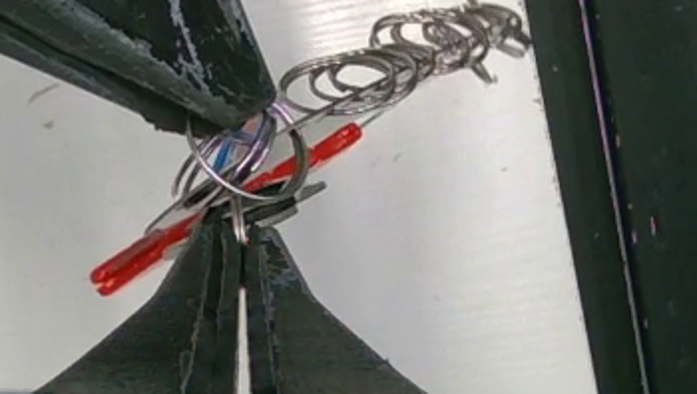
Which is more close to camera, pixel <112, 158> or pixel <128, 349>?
Pixel <128, 349>.
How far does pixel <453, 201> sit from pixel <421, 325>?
~60 mm.
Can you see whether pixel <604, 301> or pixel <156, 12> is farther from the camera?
Pixel <604, 301>.
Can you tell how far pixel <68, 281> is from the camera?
~421 mm.
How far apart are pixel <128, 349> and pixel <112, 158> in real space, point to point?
~339 mm.
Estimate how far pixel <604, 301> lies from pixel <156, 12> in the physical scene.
~325 mm.
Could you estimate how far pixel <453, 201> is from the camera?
~411 mm.
